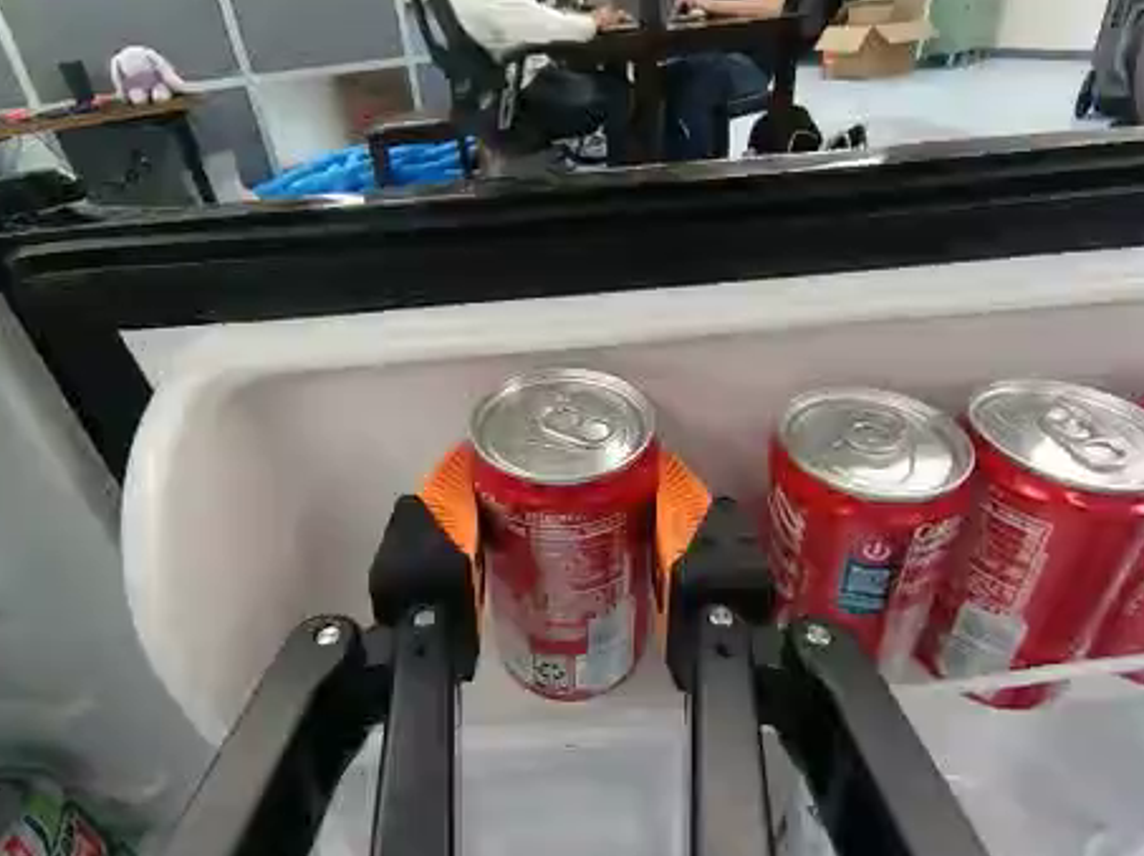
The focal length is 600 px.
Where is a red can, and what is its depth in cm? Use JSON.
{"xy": [1082, 465], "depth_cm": 16.6}
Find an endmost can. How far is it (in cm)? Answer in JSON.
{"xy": [564, 438], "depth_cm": 16.8}
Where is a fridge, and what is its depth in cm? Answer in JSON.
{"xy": [246, 374], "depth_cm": 17.8}
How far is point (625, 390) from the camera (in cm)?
17.9
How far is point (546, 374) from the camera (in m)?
0.185
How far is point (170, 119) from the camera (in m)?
2.494
